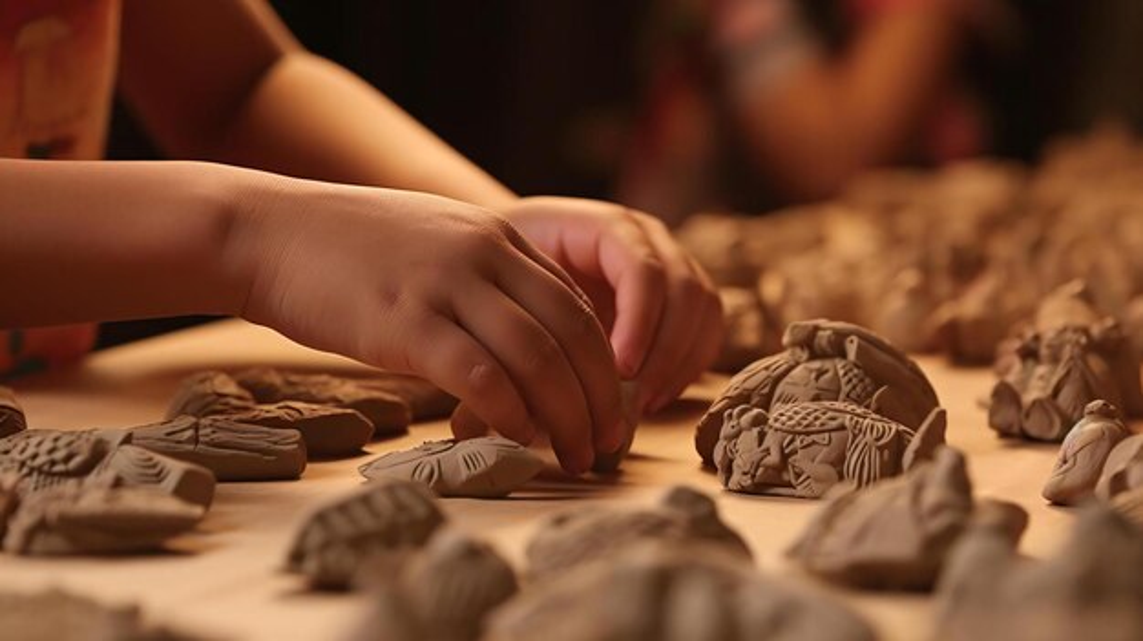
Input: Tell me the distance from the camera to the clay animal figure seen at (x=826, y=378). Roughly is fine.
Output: The camera is 752 mm from the clay animal figure seen at (x=826, y=378).
